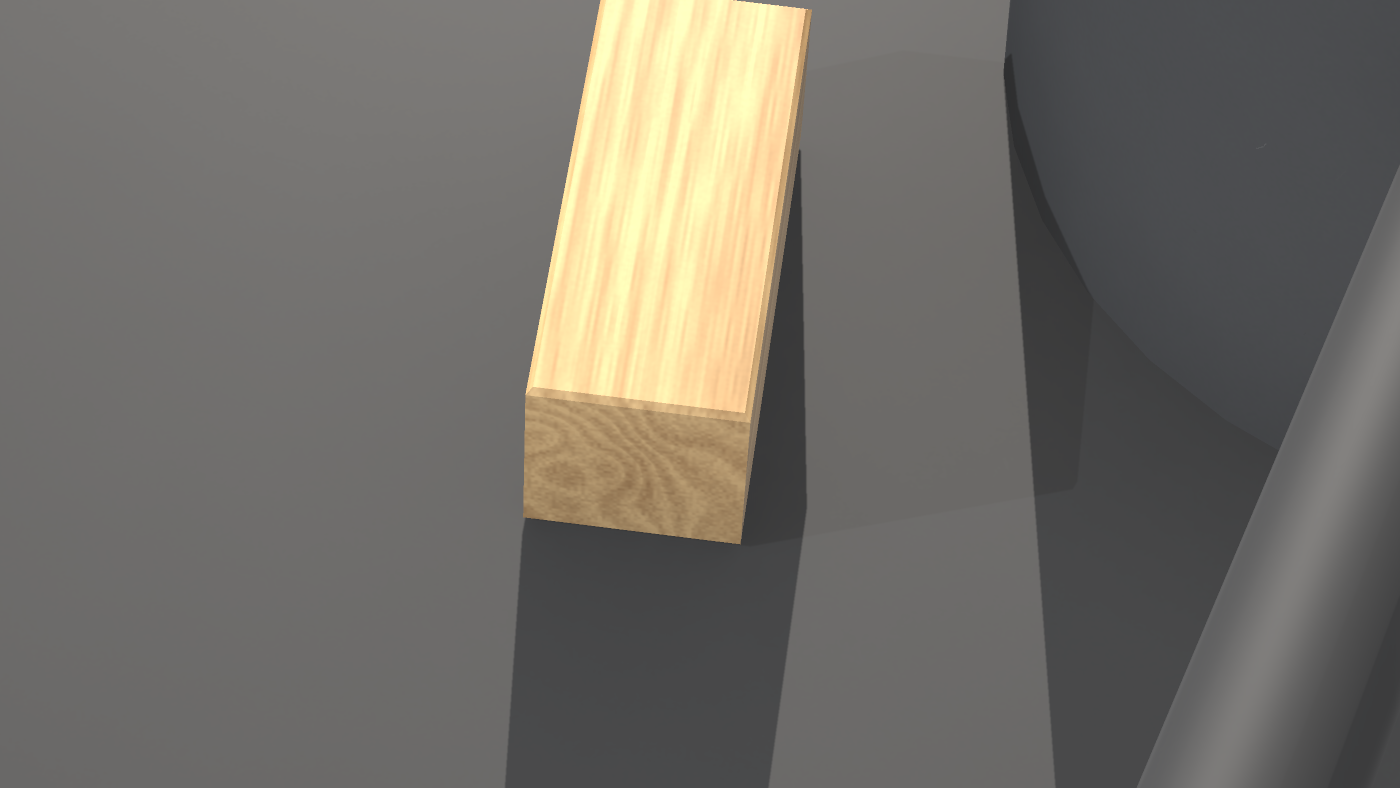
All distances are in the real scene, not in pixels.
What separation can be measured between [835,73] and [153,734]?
0.491ft

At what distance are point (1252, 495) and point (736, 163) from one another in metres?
0.084

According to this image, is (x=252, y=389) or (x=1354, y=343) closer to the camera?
(x=1354, y=343)

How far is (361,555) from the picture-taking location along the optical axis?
23.76 inches

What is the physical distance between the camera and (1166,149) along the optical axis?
0.598 metres

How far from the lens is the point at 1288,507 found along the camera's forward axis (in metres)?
0.477

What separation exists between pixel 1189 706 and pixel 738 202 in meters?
0.168

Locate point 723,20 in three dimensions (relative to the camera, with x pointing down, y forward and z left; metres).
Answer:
(-0.052, 0.628, -0.003)

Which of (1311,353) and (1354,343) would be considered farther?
(1311,353)

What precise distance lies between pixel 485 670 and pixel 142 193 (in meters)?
0.096

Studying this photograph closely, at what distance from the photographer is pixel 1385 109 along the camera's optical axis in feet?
1.837

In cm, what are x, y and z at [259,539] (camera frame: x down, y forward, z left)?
(1.9, 60.4, 5.9)

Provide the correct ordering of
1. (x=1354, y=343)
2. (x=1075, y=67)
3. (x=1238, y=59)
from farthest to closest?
(x=1075, y=67) > (x=1238, y=59) > (x=1354, y=343)

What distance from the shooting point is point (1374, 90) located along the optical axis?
55.9 cm

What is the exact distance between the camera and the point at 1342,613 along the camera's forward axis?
0.462 metres

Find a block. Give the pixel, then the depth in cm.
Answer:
(666, 268), 60.0 cm

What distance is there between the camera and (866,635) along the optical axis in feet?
1.964

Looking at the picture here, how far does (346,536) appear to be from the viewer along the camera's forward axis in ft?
1.986
